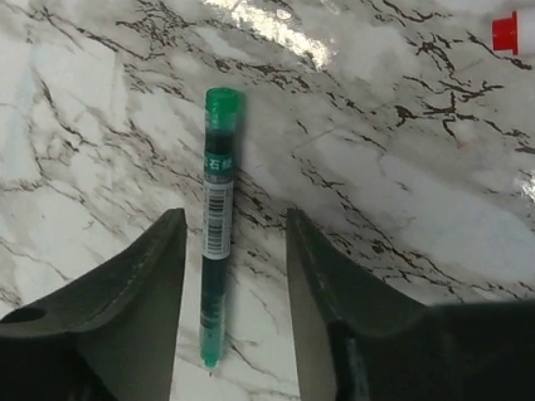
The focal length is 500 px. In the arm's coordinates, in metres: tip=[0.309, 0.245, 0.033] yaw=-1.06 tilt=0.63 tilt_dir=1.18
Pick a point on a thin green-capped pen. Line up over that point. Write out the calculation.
Thin green-capped pen: pixel (222, 106)
Going straight down, the gripper lands at: (256, 199)
Offset right in the picture ≈ -0.006 m
Offset up in the picture ≈ 0.033 m
Picture right, in the arm's axes = (cos(yaw), sin(yaw)) = (cos(-1.06), sin(-1.06)) = (0.489, -0.872)
Picture up, in the arm's axes = (-sin(yaw), cos(yaw)) = (0.872, 0.489)
Move = offset right * picture right + offset up * picture up = -0.006 * (0.489, -0.872) + 0.033 * (0.872, 0.489) = (0.026, 0.021) m
Target = tip + move = (0.309, 0.245) + (0.026, 0.021) = (0.335, 0.266) m
Length of the move = sqrt(0.026^2 + 0.021^2) = 0.033 m
Lined up already (within 0.02 m)? 0.033 >= 0.02, so no
